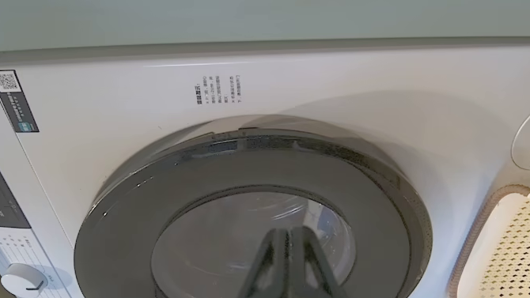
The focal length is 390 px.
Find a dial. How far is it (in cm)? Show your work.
Pixel: (22, 279)
Edge pixels: (6, 270), (40, 290)
Size in pixels = √((40 - 6)² + (290 - 270)²) = 39 px
Actual size ≈ 4.8 cm
Distance from the camera = focal length × actual size / size in pixels = 390 × 4.8 / 39 = 48.0 cm
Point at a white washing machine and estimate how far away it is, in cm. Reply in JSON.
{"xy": [121, 160], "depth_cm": 39.9}
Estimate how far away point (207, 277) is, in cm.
56.7
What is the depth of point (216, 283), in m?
0.579
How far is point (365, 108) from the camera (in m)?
0.407
